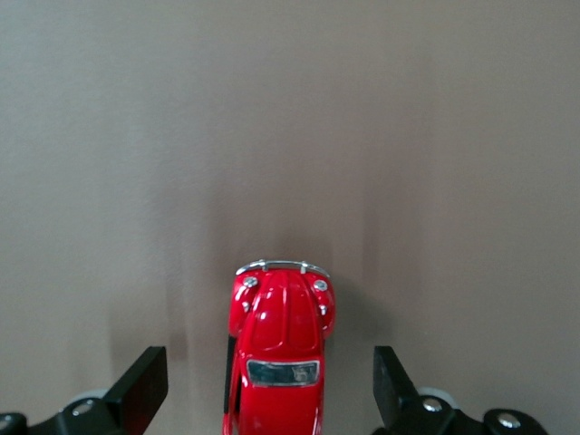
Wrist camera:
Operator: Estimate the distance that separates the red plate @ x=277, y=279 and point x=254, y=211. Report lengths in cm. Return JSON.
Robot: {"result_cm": null}
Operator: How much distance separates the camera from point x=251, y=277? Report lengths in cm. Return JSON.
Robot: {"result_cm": 13.8}
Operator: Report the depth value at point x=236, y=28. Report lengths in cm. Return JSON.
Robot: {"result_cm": 15.5}
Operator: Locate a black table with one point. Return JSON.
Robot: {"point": null}
